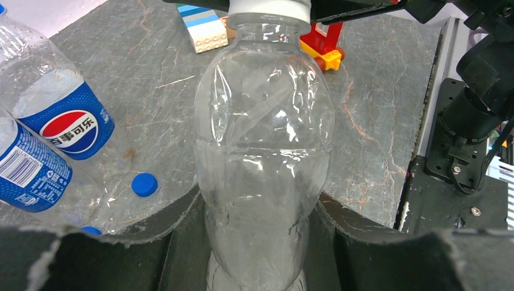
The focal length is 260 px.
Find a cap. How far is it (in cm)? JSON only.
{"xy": [145, 181], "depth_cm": 33.6}
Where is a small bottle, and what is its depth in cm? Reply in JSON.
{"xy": [48, 98], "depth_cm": 23.1}
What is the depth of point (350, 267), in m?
0.06
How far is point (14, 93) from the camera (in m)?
0.21
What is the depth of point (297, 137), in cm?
8.6
